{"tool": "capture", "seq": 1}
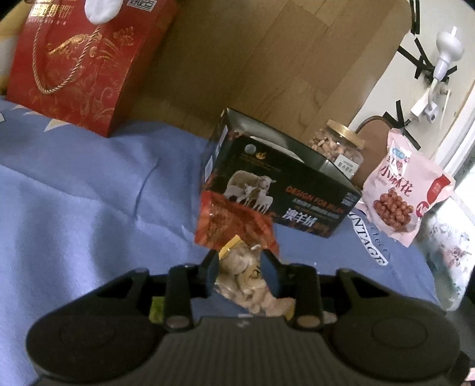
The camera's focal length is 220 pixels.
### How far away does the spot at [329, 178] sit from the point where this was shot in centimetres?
24.9 centimeters.

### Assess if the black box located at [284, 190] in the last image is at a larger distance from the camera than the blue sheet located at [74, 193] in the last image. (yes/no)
Yes.

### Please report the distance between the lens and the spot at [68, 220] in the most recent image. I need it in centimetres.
12.8 centimeters.

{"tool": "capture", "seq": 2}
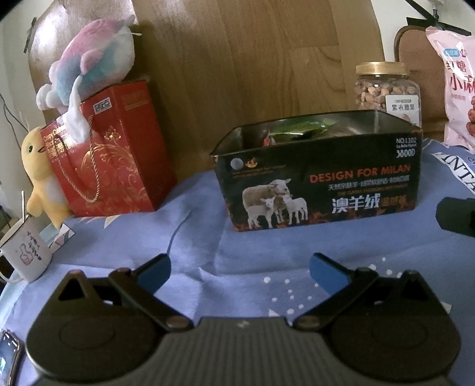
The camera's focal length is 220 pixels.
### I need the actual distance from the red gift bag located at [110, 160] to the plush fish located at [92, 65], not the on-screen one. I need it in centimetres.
14.4 centimeters.

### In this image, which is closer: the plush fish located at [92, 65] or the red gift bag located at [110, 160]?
The plush fish.

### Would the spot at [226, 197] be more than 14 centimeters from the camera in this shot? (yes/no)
Yes.

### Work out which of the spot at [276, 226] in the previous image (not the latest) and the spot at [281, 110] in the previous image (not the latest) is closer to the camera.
The spot at [276, 226] in the previous image (not the latest).

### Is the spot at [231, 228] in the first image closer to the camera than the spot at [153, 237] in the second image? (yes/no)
Yes.

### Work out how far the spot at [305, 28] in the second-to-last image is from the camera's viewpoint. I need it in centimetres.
28.8 centimeters.

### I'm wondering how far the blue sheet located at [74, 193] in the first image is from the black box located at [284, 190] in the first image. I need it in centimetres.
21.6 centimeters.

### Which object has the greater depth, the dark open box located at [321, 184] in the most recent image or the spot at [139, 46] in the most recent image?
The spot at [139, 46] in the most recent image.

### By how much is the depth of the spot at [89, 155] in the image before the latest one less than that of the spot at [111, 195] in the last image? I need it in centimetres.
12.4 centimeters.

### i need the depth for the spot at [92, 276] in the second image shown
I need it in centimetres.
20.7 centimeters.

